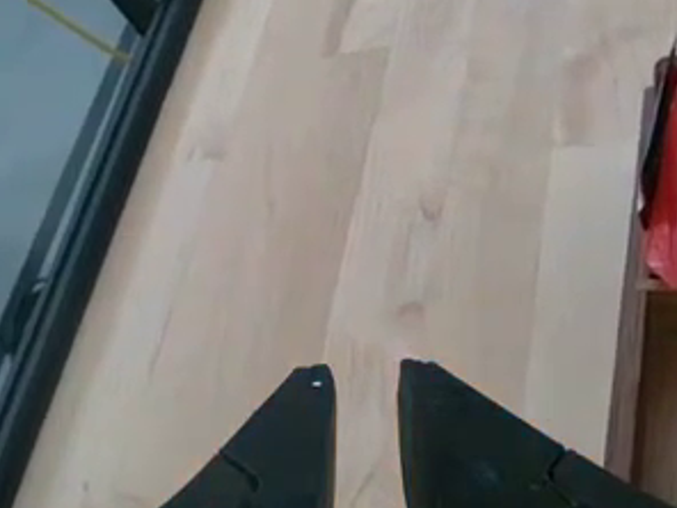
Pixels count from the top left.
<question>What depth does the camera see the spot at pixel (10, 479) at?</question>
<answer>The camera is 37.0 cm from the spot at pixel (10, 479).</answer>
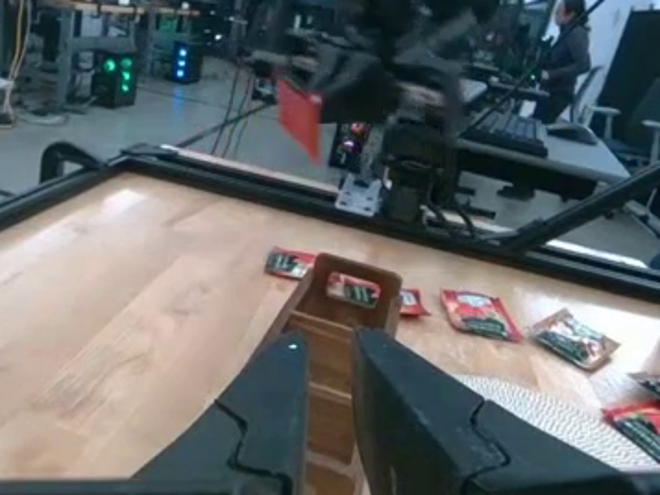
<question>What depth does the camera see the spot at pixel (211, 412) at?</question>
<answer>The camera is 7.2 cm from the spot at pixel (211, 412).</answer>
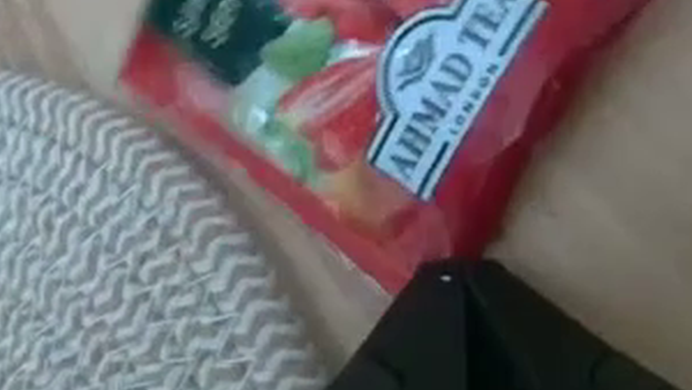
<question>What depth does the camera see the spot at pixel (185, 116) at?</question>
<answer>The camera is 11.3 cm from the spot at pixel (185, 116).</answer>
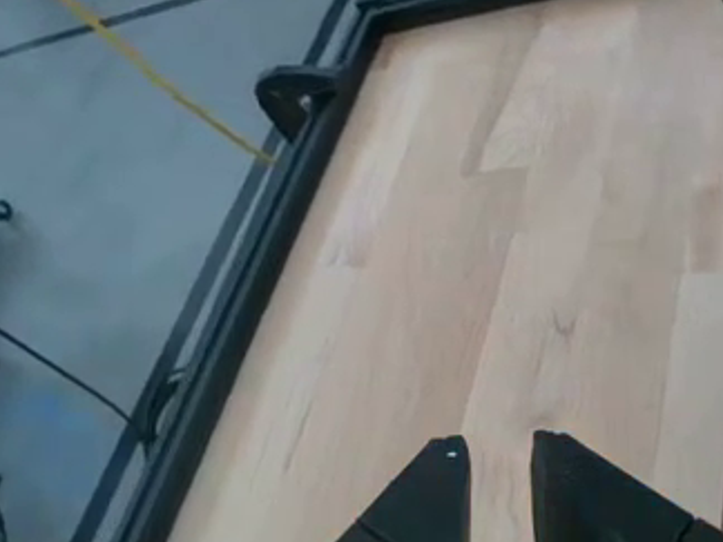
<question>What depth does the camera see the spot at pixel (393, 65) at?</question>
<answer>The camera is 54.9 cm from the spot at pixel (393, 65).</answer>
